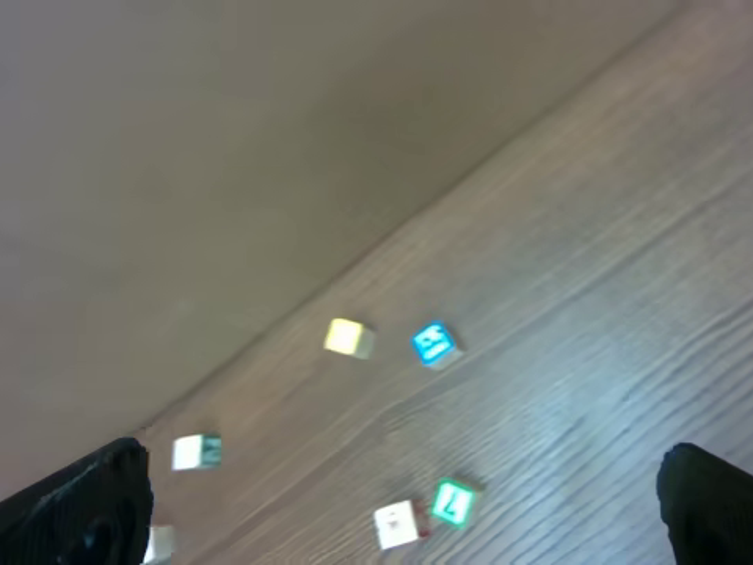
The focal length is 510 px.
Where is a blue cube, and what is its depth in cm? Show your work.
Location: (438, 350)
Edges: (418, 357), (451, 335)
Size in pixels = √((451 - 418)² + (357 - 335)²) = 40 px
Physical size ≈ 3.5 cm
Distance from the camera = focal length × physical size / size in pixels = 510 × 3.5 / 40 = 44.6 cm
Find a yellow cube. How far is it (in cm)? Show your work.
Location: (350, 336)
Edges: (329, 332), (371, 343)
Size in pixels = √((371 - 329)² + (343 - 332)²) = 43 px
Physical size ≈ 4.3 cm
Distance from the camera = focal length × physical size / size in pixels = 510 × 4.3 / 43 = 51.0 cm
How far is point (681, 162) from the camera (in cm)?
44.2
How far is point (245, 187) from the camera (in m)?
0.372
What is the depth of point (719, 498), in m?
0.078
